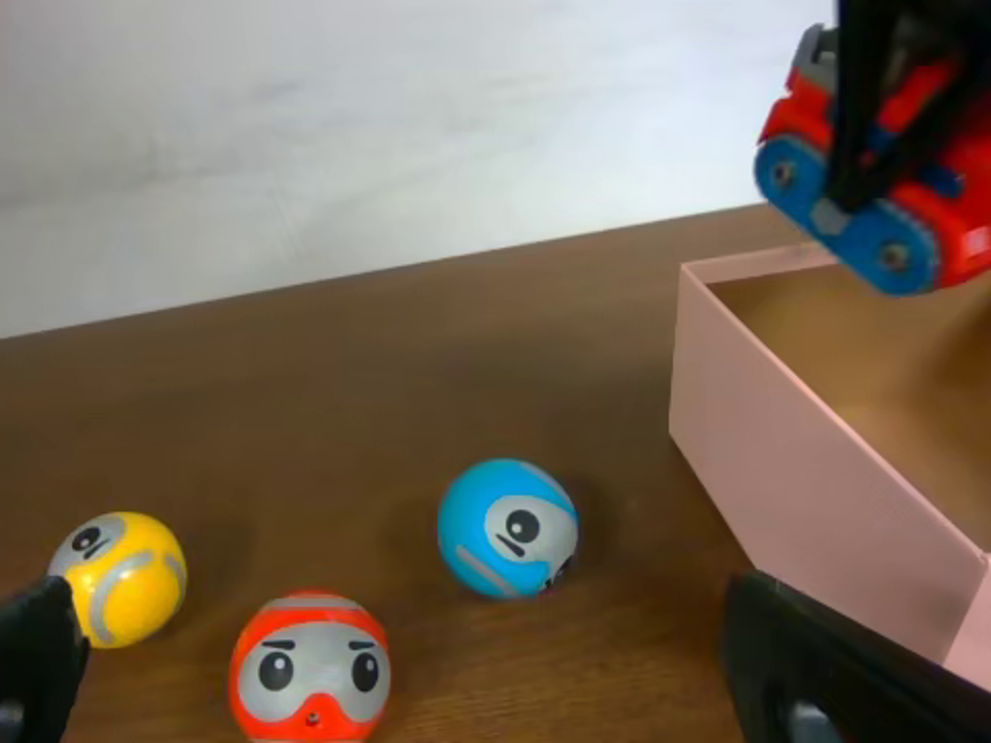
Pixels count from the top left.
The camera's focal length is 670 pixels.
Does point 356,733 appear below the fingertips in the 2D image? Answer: Yes.
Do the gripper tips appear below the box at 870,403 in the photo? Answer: Yes.
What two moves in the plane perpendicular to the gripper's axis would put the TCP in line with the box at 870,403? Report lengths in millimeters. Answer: The alignment correction needed for the box at 870,403 in the gripper frame is 252 millimeters right and 102 millimeters down.
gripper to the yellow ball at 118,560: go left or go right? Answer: Left for the yellow ball at 118,560.
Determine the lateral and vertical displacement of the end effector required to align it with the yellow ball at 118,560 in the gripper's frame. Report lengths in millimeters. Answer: Move the gripper 119 millimeters left and 119 millimeters down.
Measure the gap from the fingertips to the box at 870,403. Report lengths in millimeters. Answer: 367 millimeters in a straight line.
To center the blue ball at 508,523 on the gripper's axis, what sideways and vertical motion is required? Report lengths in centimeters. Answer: In the gripper's frame, pointing the fingers straight at the blue ball at 508,523 calls for a shift of 4.0 centimeters right and 9.7 centimeters down.
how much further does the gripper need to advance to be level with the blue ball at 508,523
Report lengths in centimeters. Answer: About 14.0 centimeters along the axis.
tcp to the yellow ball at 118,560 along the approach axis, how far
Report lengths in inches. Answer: 5.6 inches along the approach axis.
